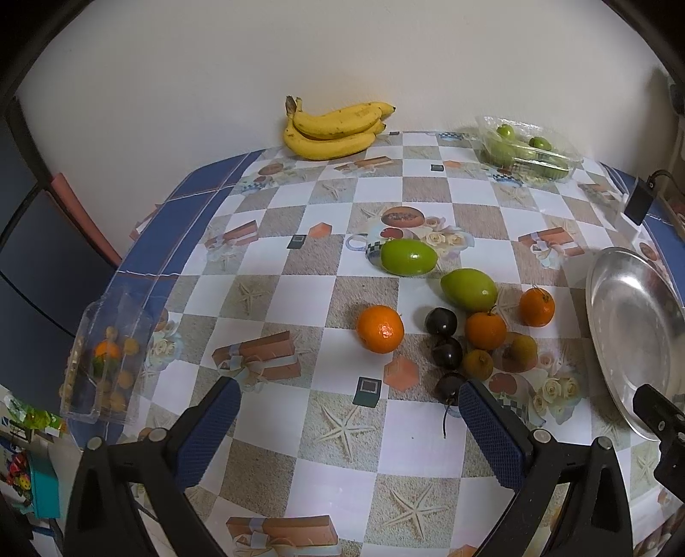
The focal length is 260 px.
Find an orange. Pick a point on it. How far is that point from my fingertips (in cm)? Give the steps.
Where the fingertips would meet: pixel (346, 370), depth: about 13.1 cm
Orange: pixel (379, 324), depth: about 20.4 cm
Forward = object depth - fingertip depth = 20.4 - 13.1 = 7.3 cm
Right of the fingertips: about 2.5 cm
Down from the fingertips: about -1.7 cm
Total distance = sqrt(forward^2 + right^2 + down^2) = sqrt(7.3^2 + 2.5^2 + (-1.7)^2) = 7.9 cm
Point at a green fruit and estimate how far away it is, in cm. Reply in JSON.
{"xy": [469, 288], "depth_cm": 20.9}
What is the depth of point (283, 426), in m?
0.206
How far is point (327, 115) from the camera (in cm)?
40.8
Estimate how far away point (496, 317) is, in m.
0.195
